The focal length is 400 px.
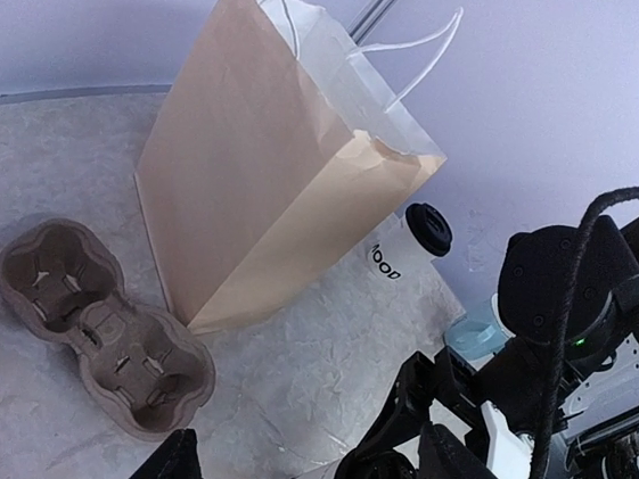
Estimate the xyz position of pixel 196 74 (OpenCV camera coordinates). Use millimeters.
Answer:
(-106, -145, 320)

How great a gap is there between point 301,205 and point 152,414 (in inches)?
8.64

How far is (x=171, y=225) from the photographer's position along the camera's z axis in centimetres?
36.6

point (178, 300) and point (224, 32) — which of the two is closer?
point (224, 32)

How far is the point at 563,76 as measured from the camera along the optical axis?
1.946 feet

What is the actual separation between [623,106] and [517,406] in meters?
0.62

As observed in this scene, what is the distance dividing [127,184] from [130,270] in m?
0.12

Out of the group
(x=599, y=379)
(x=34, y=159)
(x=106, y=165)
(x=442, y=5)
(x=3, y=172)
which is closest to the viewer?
(x=3, y=172)

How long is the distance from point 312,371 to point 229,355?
0.10m

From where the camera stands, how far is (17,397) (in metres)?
0.24

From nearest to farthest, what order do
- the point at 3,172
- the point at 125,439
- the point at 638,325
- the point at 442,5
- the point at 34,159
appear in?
the point at 638,325, the point at 125,439, the point at 3,172, the point at 34,159, the point at 442,5

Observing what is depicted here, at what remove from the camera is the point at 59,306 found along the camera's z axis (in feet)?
1.00

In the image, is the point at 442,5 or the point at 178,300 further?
the point at 442,5

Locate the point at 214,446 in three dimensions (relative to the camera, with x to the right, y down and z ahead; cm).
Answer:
(-9.4, 18.9, 32.5)

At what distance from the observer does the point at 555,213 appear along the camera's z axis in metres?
0.67

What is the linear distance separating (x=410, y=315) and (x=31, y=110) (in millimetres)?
617

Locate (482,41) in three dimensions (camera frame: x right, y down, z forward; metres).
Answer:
(0.313, -0.378, 0.664)

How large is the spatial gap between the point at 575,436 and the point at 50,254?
1.01 metres

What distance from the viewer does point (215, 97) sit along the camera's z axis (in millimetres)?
297

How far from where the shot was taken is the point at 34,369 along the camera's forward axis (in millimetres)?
263

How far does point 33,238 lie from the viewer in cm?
28.3

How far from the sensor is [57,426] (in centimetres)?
25.0

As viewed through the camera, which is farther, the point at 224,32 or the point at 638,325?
the point at 224,32
